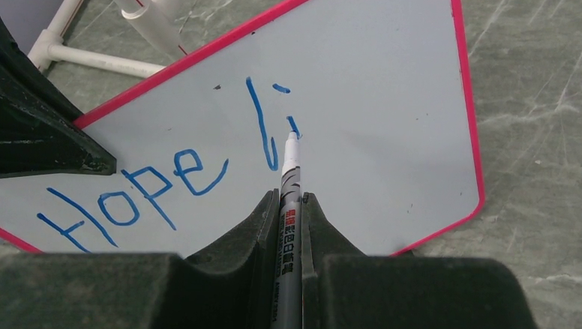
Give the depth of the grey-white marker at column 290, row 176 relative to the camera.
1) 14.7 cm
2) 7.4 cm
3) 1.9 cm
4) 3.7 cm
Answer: 1
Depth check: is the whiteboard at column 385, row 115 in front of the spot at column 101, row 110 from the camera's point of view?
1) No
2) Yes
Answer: 1
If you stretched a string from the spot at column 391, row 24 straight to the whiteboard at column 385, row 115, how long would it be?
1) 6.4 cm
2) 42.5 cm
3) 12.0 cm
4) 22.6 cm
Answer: 1
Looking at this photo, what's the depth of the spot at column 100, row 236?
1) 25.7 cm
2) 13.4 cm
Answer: 1
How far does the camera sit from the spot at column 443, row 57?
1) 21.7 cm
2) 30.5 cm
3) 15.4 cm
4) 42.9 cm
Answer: 1
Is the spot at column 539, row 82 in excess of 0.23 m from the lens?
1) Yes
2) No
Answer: 1
